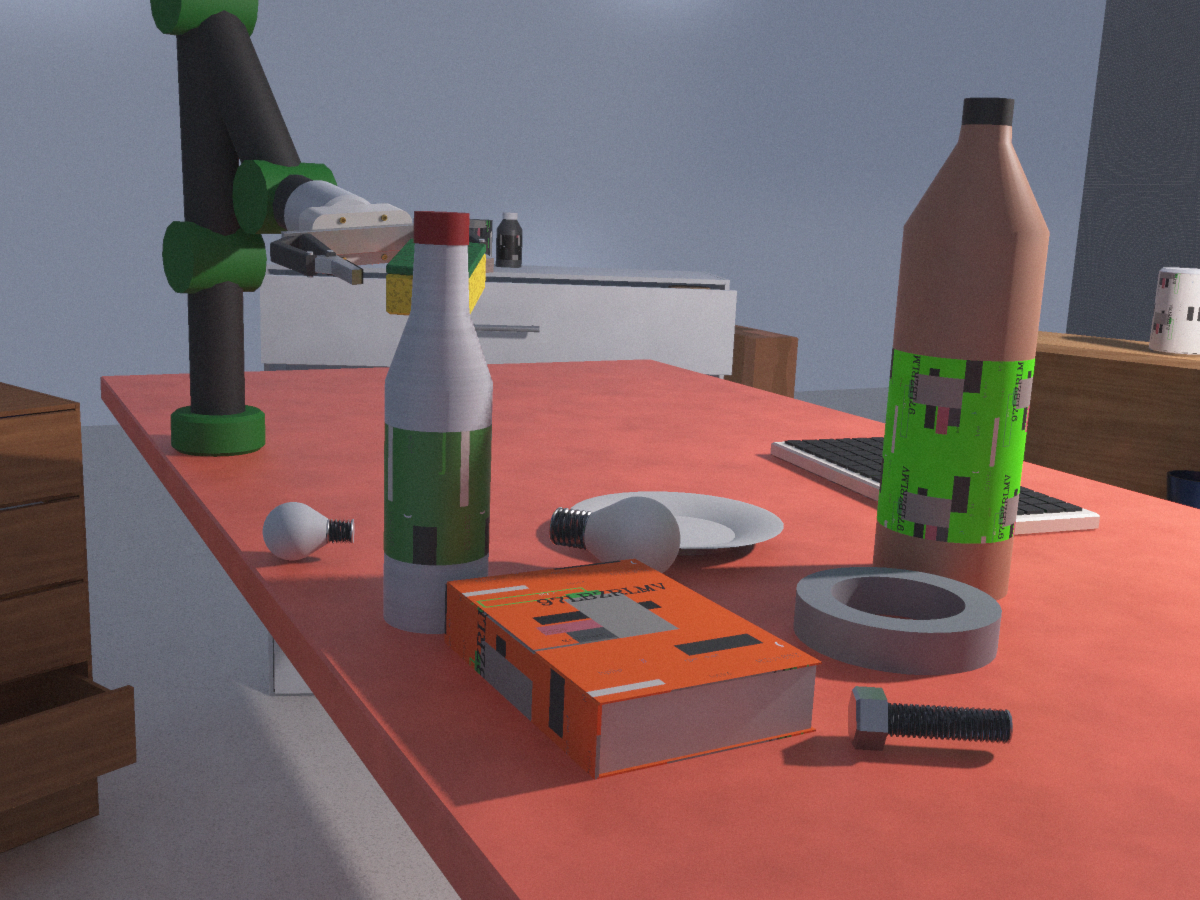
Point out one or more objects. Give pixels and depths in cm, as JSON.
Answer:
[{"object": "book", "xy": [628, 664], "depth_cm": 55.6}, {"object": "bottle", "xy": [963, 361], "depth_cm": 73.9}]

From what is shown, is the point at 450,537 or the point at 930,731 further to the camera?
the point at 450,537

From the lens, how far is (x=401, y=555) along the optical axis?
67.5 cm

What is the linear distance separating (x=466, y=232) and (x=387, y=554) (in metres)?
0.18

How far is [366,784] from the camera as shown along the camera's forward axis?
205.5 centimetres

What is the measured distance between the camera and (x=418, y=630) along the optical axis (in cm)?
68.0

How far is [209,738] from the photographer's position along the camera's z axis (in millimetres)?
2198

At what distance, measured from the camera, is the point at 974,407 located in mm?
743

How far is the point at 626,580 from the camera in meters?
0.68

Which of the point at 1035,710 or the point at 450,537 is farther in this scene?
the point at 450,537

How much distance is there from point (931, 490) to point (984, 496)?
32 mm

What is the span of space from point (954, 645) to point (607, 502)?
34.5 cm

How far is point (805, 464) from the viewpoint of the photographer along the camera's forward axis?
1.13 metres

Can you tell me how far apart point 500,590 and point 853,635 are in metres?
0.19

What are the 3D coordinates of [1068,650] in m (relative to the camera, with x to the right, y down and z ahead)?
(0.268, 0.115, 0.697)

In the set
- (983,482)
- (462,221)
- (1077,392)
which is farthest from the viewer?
(1077,392)

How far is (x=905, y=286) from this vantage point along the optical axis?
0.76 meters

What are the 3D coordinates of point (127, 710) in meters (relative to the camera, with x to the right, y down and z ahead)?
(-0.690, 0.381, 1.777)
